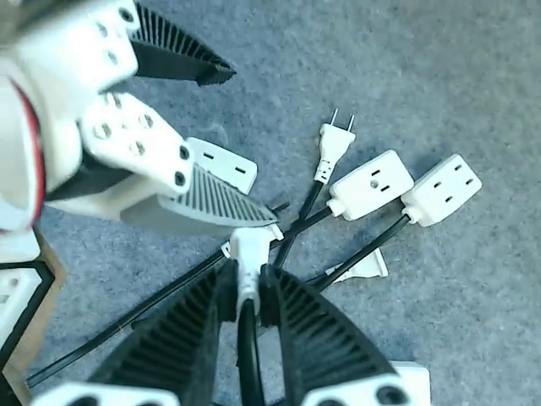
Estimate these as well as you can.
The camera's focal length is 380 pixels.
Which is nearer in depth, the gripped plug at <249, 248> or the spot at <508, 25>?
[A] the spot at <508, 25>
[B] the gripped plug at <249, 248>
[B] the gripped plug at <249, 248>
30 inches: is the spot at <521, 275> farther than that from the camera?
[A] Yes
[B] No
[B] No
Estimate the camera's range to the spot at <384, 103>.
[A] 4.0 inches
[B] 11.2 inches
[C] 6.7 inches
[B] 11.2 inches
